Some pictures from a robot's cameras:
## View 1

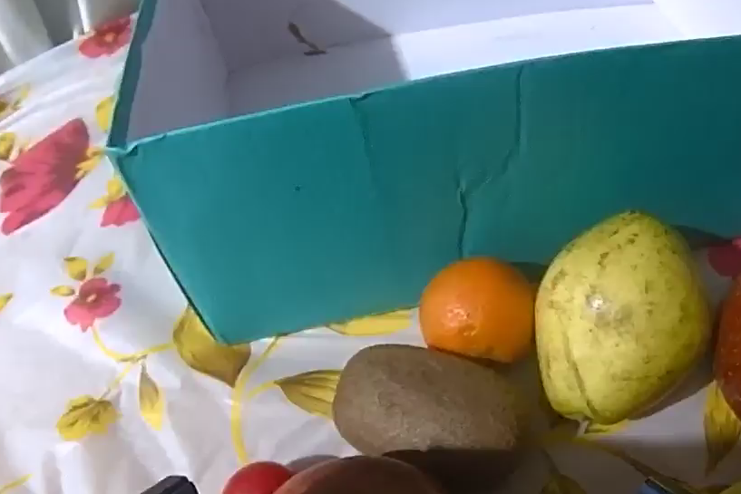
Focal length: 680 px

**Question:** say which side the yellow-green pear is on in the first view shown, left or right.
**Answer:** Right.

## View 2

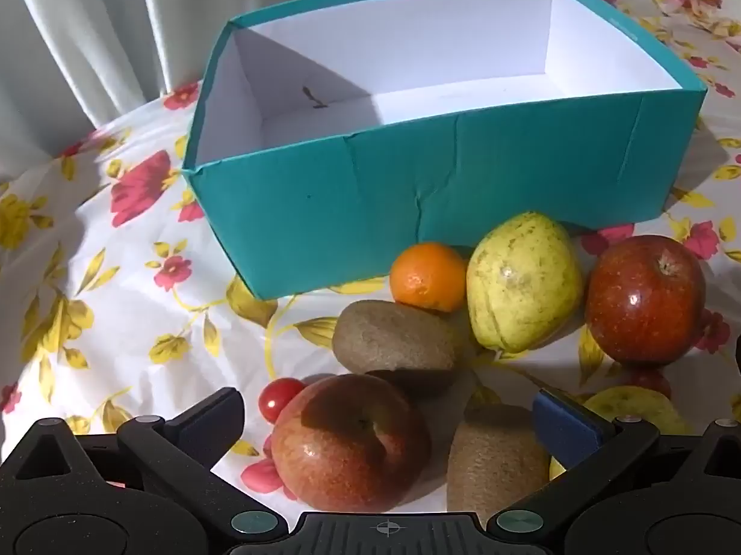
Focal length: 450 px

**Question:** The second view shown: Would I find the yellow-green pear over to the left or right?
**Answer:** Right.

